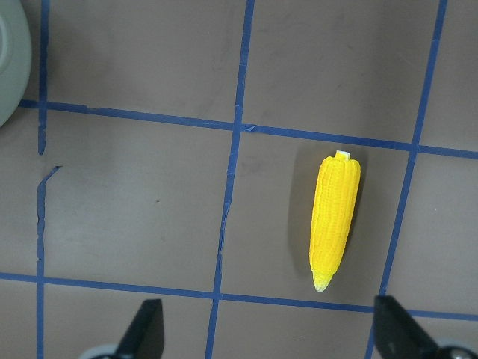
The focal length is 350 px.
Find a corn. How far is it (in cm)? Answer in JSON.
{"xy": [334, 217], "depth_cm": 42.9}
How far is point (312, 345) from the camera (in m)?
0.513
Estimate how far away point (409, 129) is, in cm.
45.5
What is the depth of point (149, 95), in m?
0.436
